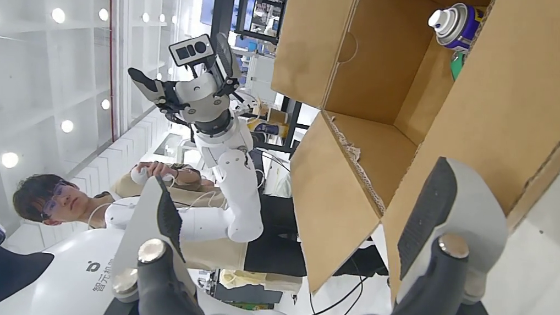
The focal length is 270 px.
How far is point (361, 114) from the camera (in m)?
0.54
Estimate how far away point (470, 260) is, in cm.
7.4
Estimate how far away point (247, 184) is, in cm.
58.7
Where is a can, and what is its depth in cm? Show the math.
Pixel: (456, 25)
Opposite edges: (444, 45), (462, 3)
Size in the image = √((462 − 444)² + (45 − 3)²) = 46 px
Actual size ≈ 4.9 cm
Distance = focal length × actual size / size in the image = 270 × 4.9 / 46 = 28.8 cm
